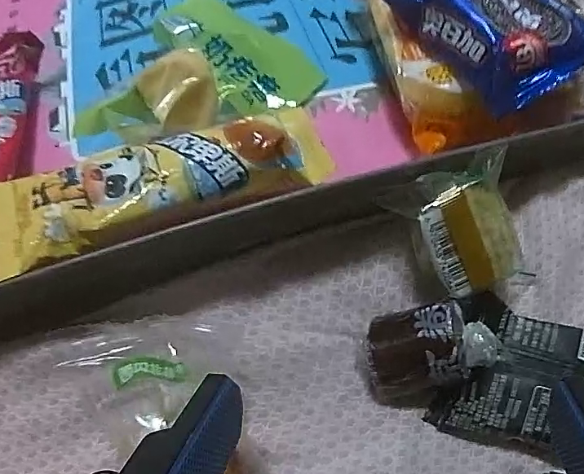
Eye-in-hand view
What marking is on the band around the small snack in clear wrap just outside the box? It has a black-and-white barcode printed on it.
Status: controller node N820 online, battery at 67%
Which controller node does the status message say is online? Node N820
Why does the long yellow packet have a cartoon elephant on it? The cartoon on the long yellow packet looks like a black-and-white dog, not an elephant.
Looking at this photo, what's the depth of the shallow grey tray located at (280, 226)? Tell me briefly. Looking through the camera, the shallow grey tray located at (280, 226) is about 16.2 cm away.
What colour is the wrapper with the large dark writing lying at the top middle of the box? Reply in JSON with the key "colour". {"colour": "green"}
